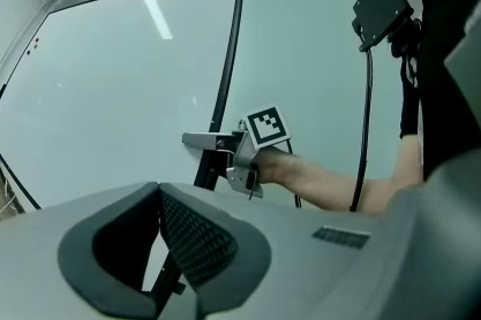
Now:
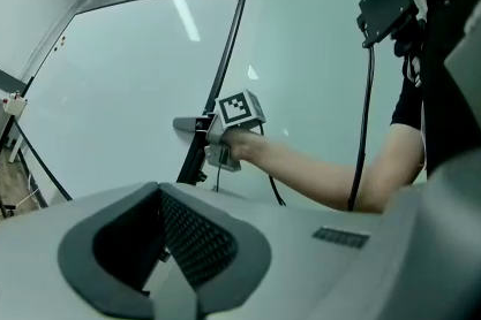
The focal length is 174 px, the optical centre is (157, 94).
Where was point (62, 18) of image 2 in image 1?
[33, 20]
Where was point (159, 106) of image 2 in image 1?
[107, 106]
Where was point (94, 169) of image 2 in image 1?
[50, 172]
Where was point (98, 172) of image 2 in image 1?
[54, 174]
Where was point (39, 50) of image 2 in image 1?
[11, 53]
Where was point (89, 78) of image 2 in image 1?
[47, 81]
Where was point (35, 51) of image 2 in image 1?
[5, 54]
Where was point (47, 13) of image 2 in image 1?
[17, 15]
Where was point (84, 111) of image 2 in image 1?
[42, 114]
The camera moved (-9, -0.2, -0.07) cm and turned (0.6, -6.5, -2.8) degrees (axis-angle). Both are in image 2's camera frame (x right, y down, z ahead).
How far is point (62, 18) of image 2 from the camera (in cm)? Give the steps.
Match in image 1: (33, 20)
Lens distortion: too large to triangulate
Depth ≈ 243.5 cm
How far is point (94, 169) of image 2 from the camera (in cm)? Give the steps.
Match in image 1: (50, 172)
Lens distortion: too large to triangulate
Depth ≈ 49.1 cm
